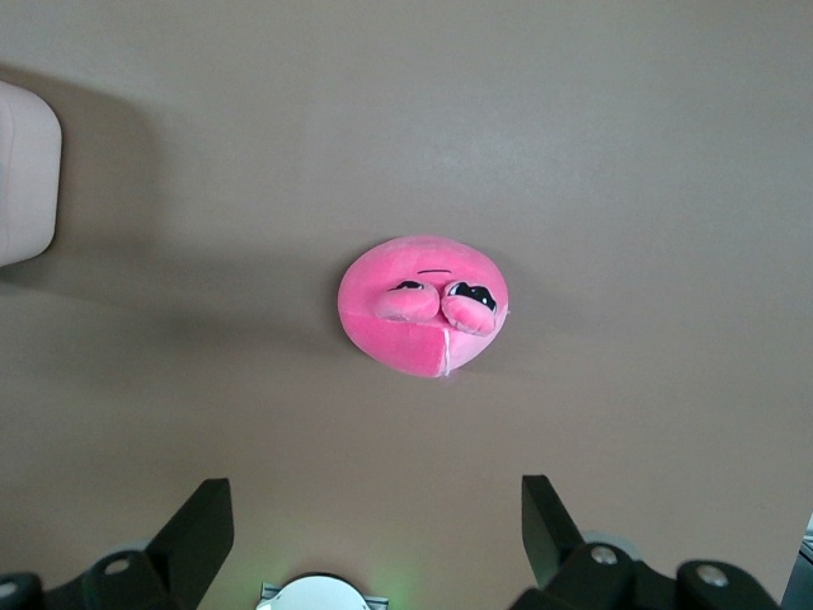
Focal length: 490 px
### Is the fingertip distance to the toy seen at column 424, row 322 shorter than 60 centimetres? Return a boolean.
True

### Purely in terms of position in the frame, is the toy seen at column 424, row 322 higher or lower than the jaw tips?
Higher

